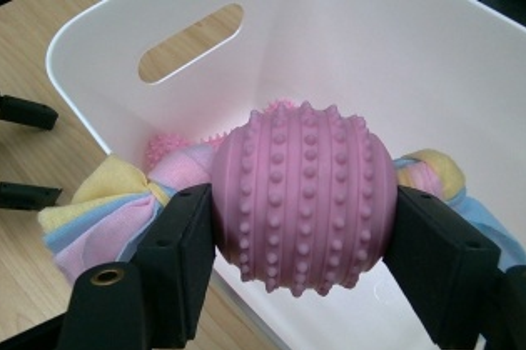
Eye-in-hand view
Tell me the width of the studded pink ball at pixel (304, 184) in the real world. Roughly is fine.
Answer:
5 centimetres.
